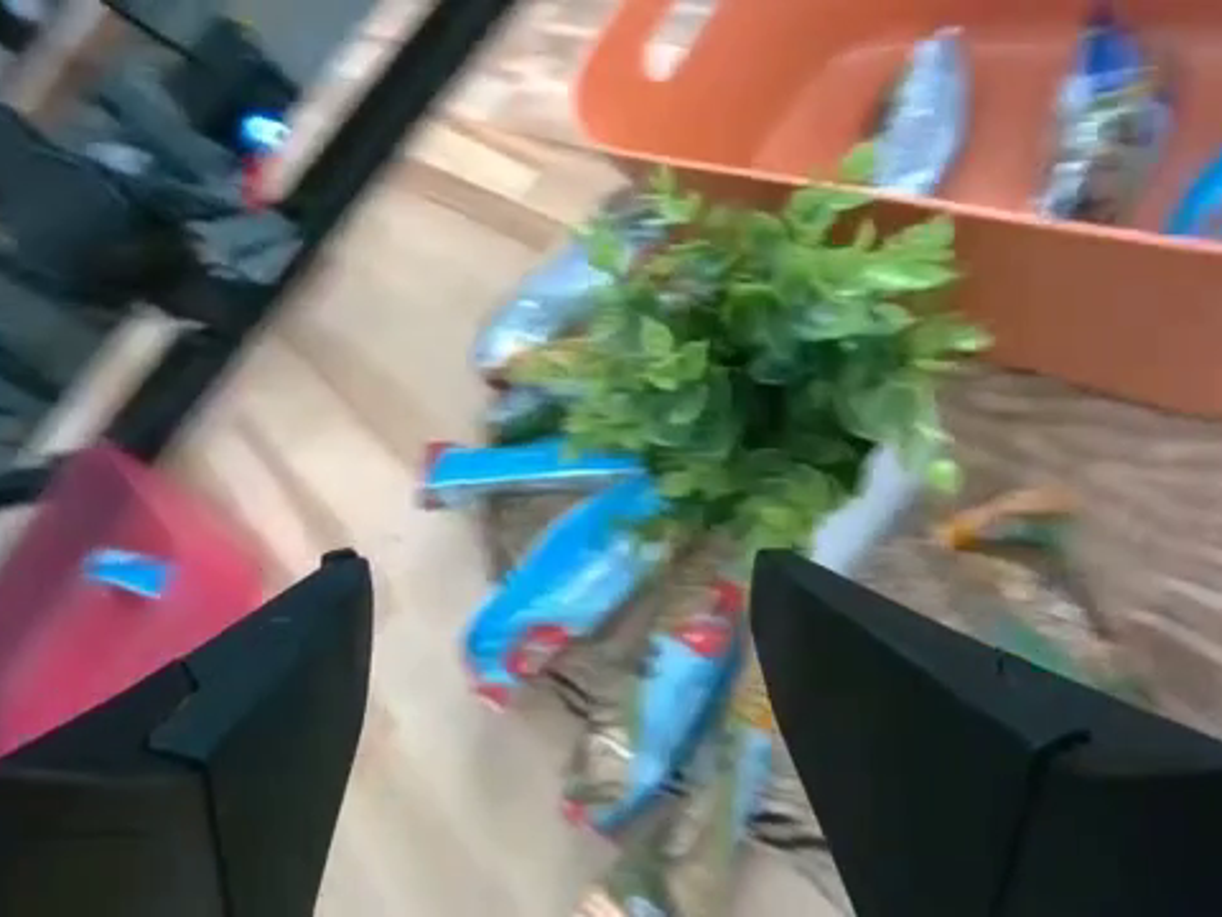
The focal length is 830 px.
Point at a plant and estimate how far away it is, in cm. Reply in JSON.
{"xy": [770, 342], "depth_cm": 20.5}
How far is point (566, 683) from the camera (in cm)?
35.7
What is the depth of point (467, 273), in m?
0.519
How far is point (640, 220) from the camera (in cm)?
24.2
